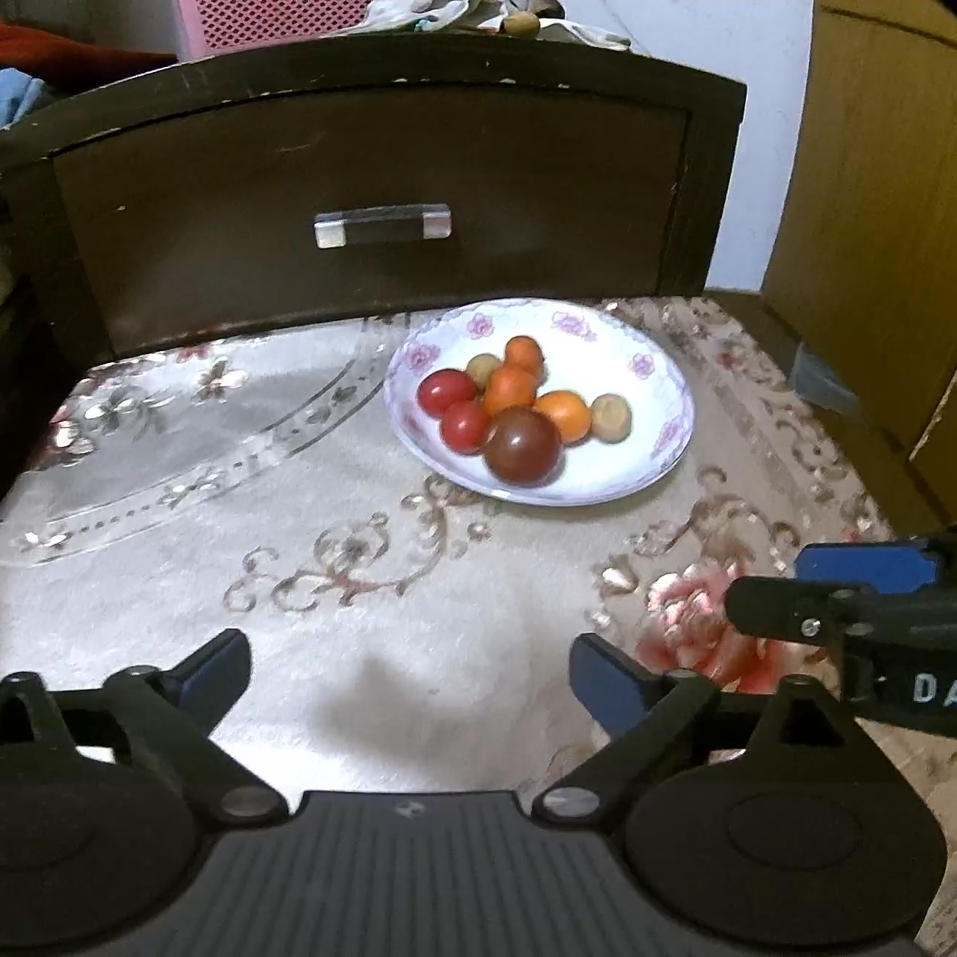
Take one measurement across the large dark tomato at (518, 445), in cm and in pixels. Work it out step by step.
Physical size ~ 3.9 cm
Endpoints: (489, 433), (559, 462)
Apparent size = sqrt((559 - 489)**2 + (462 - 433)**2) = 76 px
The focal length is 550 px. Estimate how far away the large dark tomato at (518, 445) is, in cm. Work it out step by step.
Distance from the camera = focal length * physical size / apparent size = 550 * 3.9 / 76 = 28.2 cm
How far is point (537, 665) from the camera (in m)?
0.233
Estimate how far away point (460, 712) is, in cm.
22.1
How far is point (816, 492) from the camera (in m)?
0.275
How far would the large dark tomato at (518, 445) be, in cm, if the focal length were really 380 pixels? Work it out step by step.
Distance from the camera = focal length * physical size / apparent size = 380 * 3.9 / 76 = 19.5 cm
